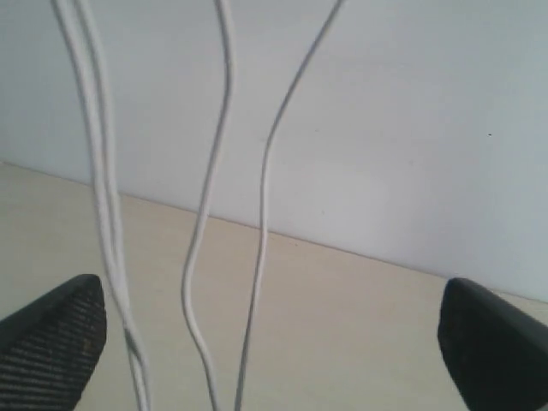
What's farther from the viewpoint: point (282,20) or point (306,218)? Reply in plain English.
Answer: The farther one is point (306,218).
What's farther from the viewpoint: point (306,120) or point (173,379)? Reply in plain English.
Answer: The farther one is point (306,120).
What's farther from the viewpoint: point (393,269) or point (91,142)? Reply in plain English.
Answer: The farther one is point (91,142).
Judging from the image, how far is point (173,379) from point (91,142)? Reply in plain English.
Answer: Estimated: 406mm.
How far back from the lens is point (477,348)? Reply in plain English.
Answer: Around 102mm.
